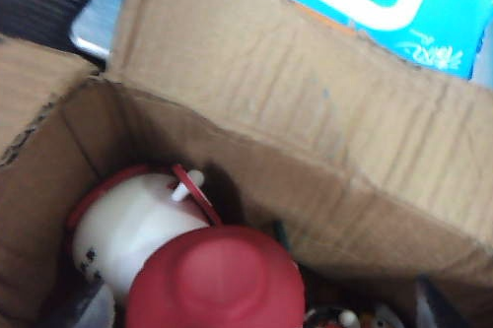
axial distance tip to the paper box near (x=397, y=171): 7.4 cm
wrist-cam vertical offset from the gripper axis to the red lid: 5.8 cm down
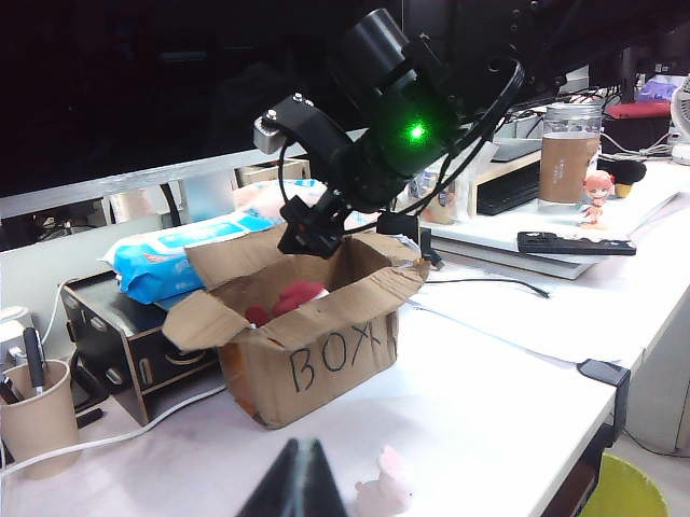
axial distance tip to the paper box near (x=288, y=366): 31.9 cm
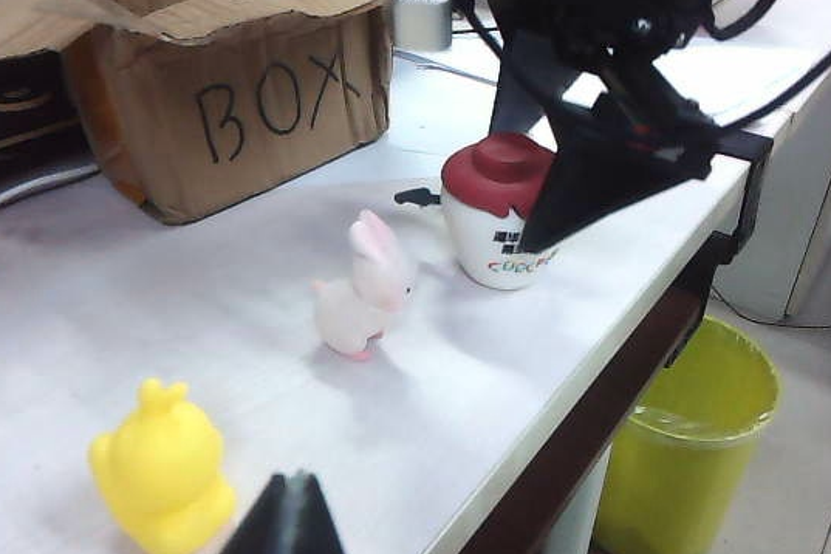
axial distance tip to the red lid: 22.9 cm
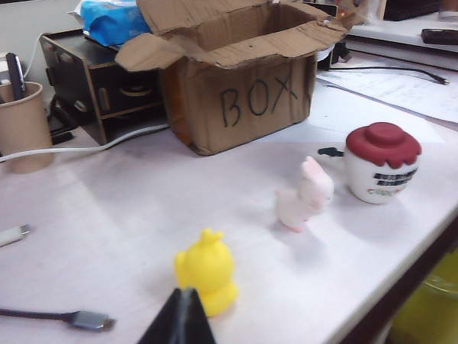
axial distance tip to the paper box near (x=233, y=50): 30.0 cm
